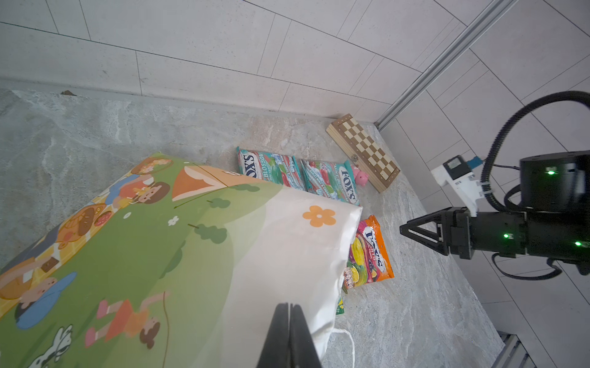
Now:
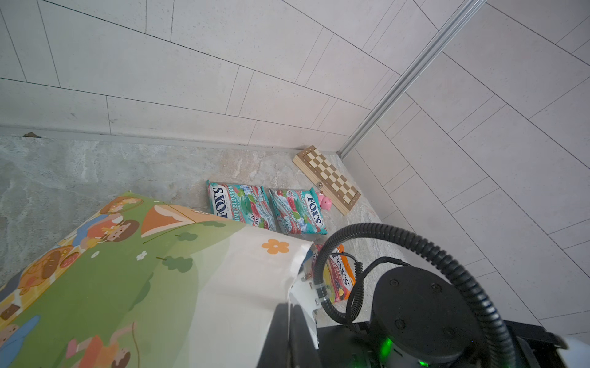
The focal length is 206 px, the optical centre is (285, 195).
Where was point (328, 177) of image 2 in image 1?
[365, 149]
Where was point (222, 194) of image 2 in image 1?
[253, 162]
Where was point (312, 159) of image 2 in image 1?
[347, 129]
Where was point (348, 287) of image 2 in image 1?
[381, 269]
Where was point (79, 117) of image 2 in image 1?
[111, 75]
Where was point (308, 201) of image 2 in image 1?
[342, 174]
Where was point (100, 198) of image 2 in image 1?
[134, 160]
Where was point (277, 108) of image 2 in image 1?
[314, 69]
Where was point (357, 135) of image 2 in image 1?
[400, 103]
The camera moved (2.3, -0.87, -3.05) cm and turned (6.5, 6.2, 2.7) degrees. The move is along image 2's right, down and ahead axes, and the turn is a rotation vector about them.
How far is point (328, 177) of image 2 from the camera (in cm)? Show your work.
Match in image 1: (365, 149)
Lens distortion: small
Corrected for the turn = (365, 149) rotated by (-6.5, -6.2, -2.7) degrees = (337, 171)
Shift in x = 337 − 328 = 9 px, too small to triangulate
Depth ≈ 69.1 cm
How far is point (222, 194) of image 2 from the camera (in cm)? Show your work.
Match in image 1: (253, 162)
Lens distortion: small
Corrected for the turn = (253, 162) rotated by (-6.5, -6.2, -2.7) degrees = (229, 187)
Shift in x = 229 − 222 = 7 px, too small to triangulate
Depth ≈ 45.6 cm
